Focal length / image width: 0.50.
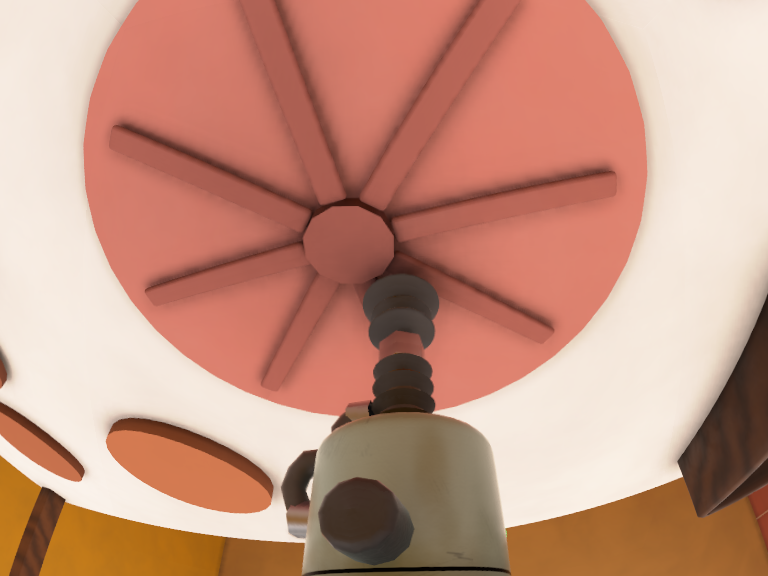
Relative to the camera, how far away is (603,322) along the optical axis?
0.546 ft

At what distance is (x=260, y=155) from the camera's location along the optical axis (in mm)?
107

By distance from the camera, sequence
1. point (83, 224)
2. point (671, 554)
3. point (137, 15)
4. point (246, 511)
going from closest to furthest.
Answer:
point (137, 15) → point (83, 224) → point (246, 511) → point (671, 554)

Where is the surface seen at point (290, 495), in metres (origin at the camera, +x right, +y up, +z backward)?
(-0.021, -0.048, -0.077)

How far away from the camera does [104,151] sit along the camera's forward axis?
0.338ft

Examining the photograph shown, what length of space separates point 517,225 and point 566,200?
19 mm

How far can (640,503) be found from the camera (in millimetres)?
1675

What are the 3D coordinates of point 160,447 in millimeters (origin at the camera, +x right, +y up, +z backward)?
(-168, -120, -237)

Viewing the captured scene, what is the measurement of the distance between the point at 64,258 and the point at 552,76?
0.735 feet

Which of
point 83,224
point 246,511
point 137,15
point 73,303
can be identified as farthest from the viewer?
point 246,511

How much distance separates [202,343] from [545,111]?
162 mm

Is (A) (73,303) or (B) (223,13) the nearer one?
(B) (223,13)

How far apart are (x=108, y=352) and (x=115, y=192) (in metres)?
0.129

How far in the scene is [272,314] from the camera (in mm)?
146

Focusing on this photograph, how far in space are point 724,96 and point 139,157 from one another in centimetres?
21.6

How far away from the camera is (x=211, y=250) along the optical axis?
128 millimetres

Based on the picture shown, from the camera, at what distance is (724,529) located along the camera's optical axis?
128.1 cm

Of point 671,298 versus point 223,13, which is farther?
point 671,298

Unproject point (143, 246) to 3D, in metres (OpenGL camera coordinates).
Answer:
(-0.093, 0.016, -0.127)

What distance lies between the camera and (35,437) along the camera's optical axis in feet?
0.915

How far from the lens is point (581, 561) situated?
1561 mm

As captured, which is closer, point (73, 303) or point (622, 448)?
point (73, 303)

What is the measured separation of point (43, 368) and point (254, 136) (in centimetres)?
27.3
